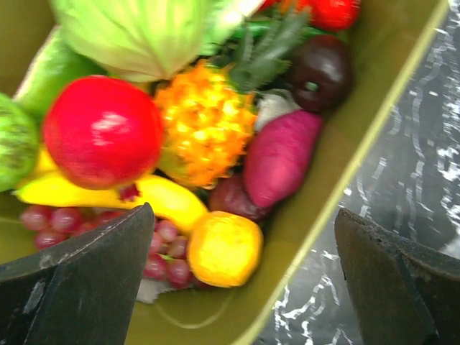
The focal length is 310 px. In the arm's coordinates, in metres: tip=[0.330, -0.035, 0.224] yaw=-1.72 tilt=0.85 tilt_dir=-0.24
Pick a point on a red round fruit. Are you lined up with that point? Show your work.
Red round fruit: pixel (102, 131)
Going straight down, the gripper lands at: (230, 193)
Gap right in the picture ≈ -0.076 m
Gap up in the picture ≈ 0.042 m
Picture right, in the arm's axes = (cos(yaw), sin(yaw)) = (cos(-1.72), sin(-1.72)) = (-0.149, -0.989)
Picture up, in the arm's axes = (-sin(yaw), cos(yaw)) = (0.989, -0.149)
Move = gap right × picture right + gap up × picture up = -0.076 × (-0.149, -0.989) + 0.042 × (0.989, -0.149) = (0.053, 0.069) m
Goal = tip + move = (0.330, -0.035) + (0.053, 0.069) = (0.383, 0.034) m
Distance to move = √(0.053² + 0.069²) = 0.087 m
Lined up (within 0.02 m)? 0.087 ≥ 0.02, so no
